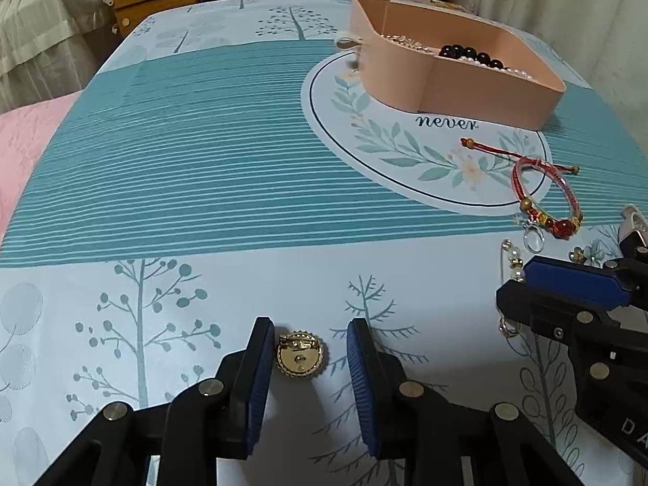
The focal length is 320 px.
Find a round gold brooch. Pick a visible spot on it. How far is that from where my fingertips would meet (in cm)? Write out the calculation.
Where the fingertips would meet: at (305, 331), depth ≈ 13.1 cm
Round gold brooch: at (300, 355), depth ≈ 12.3 cm
Ahead = object depth - fingertip depth = 12.3 - 13.1 = -0.8 cm
Right of the fingertips ≈ -0.2 cm
Down from the fingertips ≈ 0.8 cm
Distance = √(ahead² + right² + down²) = √((-0.8)² + (-0.2)² + 0.8²) = 1.1 cm
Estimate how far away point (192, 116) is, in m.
0.20
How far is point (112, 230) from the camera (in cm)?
15.5
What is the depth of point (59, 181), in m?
0.18
